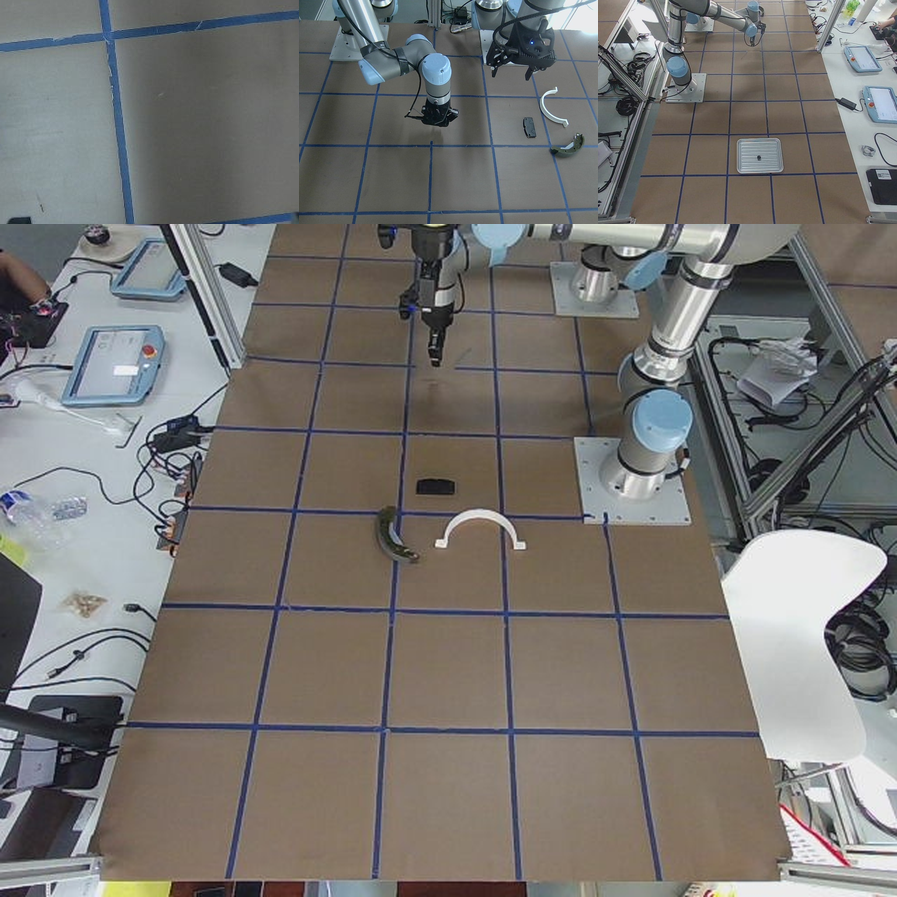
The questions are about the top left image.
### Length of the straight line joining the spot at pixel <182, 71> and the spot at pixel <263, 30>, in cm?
They're about 10.3 centimetres apart.

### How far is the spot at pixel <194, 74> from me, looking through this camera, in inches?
About 19.2 inches from the camera.

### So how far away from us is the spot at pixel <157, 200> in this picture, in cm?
That's 51.7 centimetres.

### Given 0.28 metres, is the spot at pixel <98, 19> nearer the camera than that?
No

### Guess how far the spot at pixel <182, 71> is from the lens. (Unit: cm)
The camera is 48.7 centimetres from the spot at pixel <182, 71>.

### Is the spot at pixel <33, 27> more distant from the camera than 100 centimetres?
No

